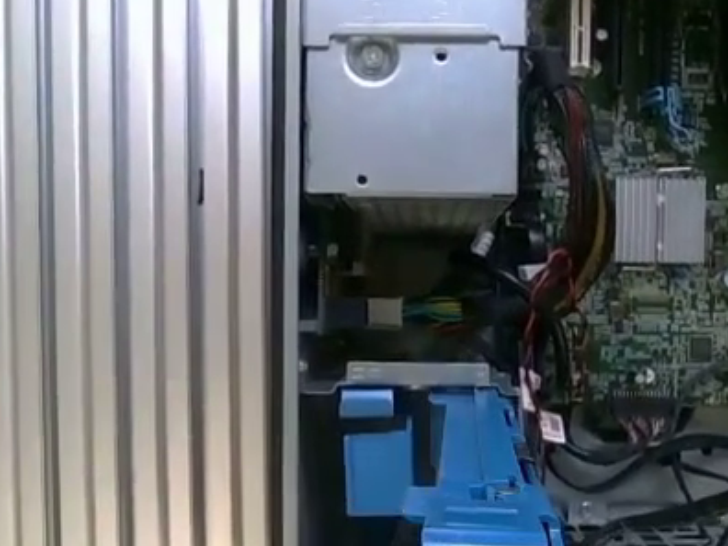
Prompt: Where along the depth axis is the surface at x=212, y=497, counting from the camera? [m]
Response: 0.379 m

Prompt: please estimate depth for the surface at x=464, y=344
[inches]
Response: 12.0 in

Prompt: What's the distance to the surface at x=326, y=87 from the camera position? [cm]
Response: 21.7 cm

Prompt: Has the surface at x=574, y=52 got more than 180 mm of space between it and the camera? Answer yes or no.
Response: yes

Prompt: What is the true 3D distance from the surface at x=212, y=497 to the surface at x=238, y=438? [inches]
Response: 1.3 in

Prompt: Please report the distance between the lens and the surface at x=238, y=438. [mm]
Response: 380 mm

